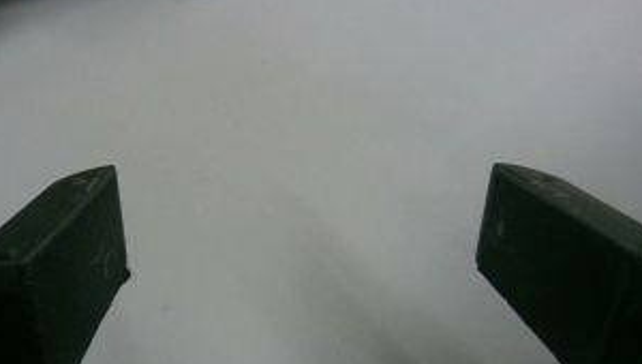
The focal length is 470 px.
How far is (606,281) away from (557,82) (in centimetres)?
15.9

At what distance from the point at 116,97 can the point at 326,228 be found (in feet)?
0.486

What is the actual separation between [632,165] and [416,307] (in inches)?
3.80

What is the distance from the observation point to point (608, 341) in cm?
7.6

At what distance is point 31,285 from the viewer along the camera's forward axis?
2.43 inches

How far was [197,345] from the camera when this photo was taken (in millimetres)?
157

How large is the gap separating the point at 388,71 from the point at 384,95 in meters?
0.017

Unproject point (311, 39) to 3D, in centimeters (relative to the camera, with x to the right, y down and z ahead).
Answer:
(-0.6, -7.7, 25.5)

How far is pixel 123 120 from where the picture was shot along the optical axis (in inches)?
9.29

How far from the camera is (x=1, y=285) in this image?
6.0cm

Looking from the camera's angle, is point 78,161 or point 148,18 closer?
point 78,161

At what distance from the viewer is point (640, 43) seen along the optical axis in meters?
0.220

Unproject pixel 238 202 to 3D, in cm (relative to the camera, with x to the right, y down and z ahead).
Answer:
(-3.5, 0.9, 19.4)

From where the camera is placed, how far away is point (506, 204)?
0.327ft

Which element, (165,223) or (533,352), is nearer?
(533,352)

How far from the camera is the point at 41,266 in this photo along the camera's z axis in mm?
64

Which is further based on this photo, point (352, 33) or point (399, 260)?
point (352, 33)

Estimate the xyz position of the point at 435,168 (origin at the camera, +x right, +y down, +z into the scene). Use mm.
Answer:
(45, -5, 192)

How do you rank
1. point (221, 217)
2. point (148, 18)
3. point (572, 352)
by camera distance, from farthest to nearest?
point (148, 18)
point (221, 217)
point (572, 352)

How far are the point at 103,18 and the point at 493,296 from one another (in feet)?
0.947

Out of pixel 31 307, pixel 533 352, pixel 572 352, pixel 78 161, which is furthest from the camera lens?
pixel 78 161

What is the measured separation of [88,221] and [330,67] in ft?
0.582

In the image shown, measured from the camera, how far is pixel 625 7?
9.29 inches
